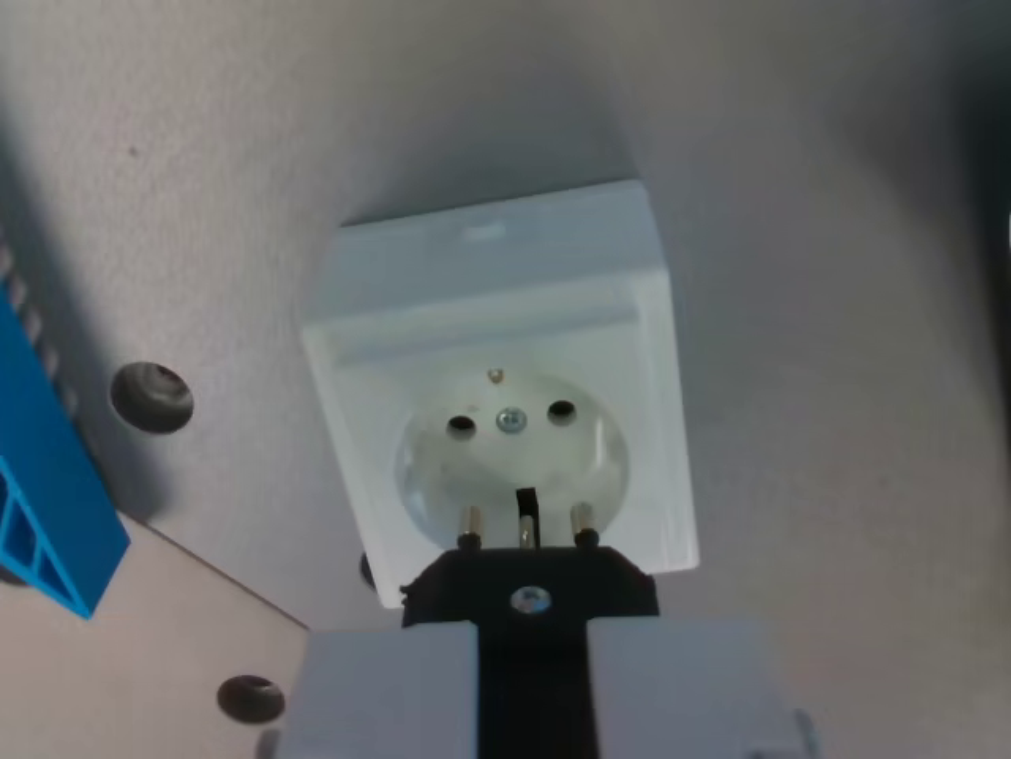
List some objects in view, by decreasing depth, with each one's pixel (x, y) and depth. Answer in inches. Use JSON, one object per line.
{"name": "blue plastic part", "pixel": [62, 533], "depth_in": 7.7}
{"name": "white power socket", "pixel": [477, 356], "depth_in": 6.0}

